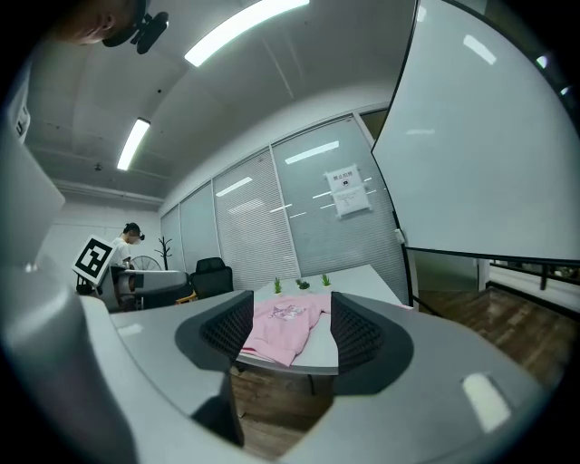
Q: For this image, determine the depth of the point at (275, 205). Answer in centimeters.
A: About 154.3 centimeters
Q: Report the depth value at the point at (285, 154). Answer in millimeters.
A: About 1537 millimeters
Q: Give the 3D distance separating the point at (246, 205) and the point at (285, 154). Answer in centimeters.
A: About 79.1 centimeters
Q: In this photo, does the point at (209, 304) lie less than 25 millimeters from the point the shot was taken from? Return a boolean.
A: False
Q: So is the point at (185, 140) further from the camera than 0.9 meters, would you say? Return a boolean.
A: True
